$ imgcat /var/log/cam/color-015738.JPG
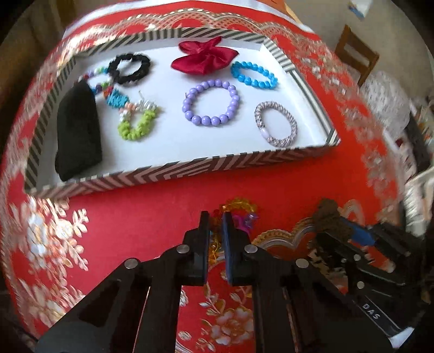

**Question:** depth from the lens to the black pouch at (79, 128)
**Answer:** 107 mm

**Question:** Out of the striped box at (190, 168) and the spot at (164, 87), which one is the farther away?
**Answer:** the spot at (164, 87)

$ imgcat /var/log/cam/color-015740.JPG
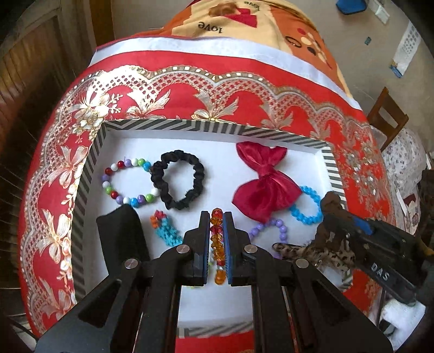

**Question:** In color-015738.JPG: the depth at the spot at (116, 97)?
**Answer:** 148 mm

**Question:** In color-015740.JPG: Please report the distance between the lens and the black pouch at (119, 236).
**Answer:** 120 mm

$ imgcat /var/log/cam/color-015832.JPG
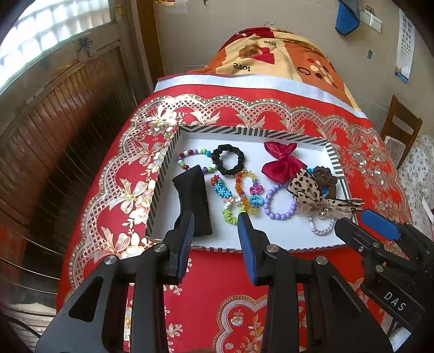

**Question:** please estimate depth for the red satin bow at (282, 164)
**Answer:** 286 mm

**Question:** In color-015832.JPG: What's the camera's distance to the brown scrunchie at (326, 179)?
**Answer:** 252 mm

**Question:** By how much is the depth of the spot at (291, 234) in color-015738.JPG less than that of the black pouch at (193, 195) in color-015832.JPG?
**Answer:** 85 mm

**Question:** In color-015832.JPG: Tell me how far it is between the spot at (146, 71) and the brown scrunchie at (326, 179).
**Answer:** 757 mm

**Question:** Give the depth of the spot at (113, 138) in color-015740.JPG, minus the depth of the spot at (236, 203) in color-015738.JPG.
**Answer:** 46 mm

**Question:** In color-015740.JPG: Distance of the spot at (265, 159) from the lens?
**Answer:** 204 mm

